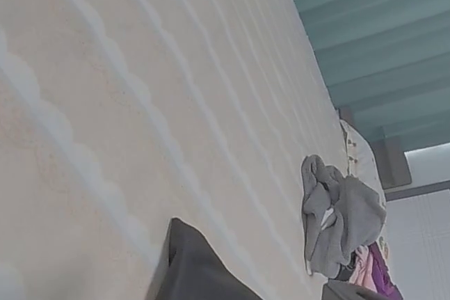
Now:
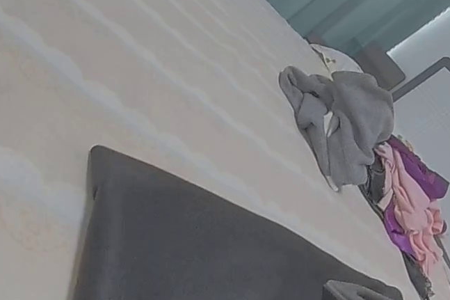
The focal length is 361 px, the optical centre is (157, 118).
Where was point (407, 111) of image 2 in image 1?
[399, 216]
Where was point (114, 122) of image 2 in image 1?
[190, 199]
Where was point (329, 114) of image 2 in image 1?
[330, 210]
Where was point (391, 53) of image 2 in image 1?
[408, 155]
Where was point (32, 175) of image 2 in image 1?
[143, 237]
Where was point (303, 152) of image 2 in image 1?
[297, 237]
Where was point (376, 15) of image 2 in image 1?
[409, 115]
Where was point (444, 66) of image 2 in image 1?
[448, 188]
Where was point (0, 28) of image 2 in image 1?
[143, 115]
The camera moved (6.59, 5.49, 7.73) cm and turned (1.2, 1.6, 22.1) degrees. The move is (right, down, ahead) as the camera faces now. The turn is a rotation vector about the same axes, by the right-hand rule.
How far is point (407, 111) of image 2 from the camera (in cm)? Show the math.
Same point in image 1: (399, 216)
Lens distortion: too large to triangulate
Depth by eye: about 133.0 cm
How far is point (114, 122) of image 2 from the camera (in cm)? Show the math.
Same point in image 1: (190, 199)
Lens distortion: small
With the camera's turn undone = (190, 199) rotated by (-1.2, -1.6, -22.1) degrees = (210, 190)
Disparity in x = 210 - 114 = 96 px
Pixels from centre = 210 - 157 = 53 px
Depth = (focal length * move right - pixels from centre * move ahead) / disparity = (361 * 6.59 - 53 * 7.73) / 96 = (2378.99 - 409.69) / 96 = 1969.3 / 96 = 20.5 cm
